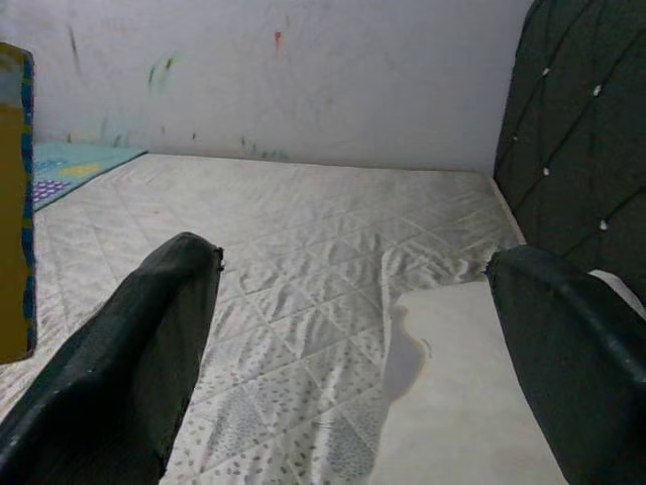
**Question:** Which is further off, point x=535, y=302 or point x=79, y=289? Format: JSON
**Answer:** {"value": "point x=79, y=289"}

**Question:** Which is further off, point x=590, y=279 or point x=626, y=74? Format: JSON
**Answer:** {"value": "point x=626, y=74"}

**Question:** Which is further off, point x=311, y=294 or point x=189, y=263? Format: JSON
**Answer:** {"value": "point x=311, y=294"}

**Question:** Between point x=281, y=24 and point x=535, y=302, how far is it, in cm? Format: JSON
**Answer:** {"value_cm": 134.9}

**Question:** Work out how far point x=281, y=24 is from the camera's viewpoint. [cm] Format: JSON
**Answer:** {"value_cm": 124.4}

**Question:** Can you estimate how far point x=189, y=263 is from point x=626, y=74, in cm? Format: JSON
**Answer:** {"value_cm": 73.4}

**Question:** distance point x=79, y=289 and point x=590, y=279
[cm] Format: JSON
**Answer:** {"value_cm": 89.9}

